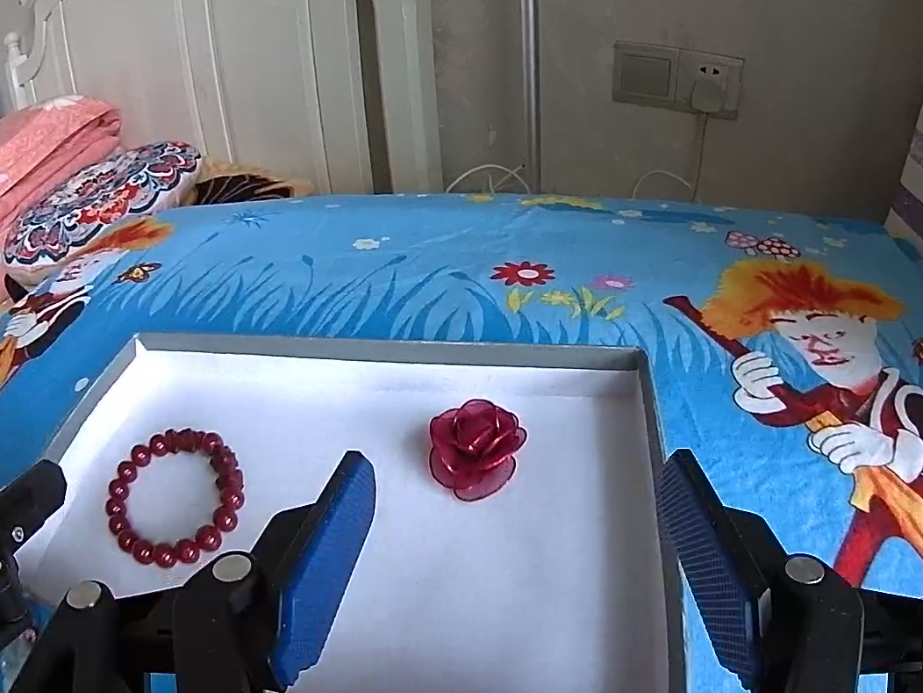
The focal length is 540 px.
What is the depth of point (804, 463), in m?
0.232
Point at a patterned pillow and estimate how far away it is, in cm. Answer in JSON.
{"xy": [140, 182], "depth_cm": 63.3}
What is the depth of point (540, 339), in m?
0.314
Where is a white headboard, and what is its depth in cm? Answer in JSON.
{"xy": [169, 7], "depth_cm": 76.0}
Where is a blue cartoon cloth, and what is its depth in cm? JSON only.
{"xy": [856, 368], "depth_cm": 28.5}
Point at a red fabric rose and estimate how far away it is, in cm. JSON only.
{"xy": [476, 439], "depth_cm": 22.4}
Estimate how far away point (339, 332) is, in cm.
32.4
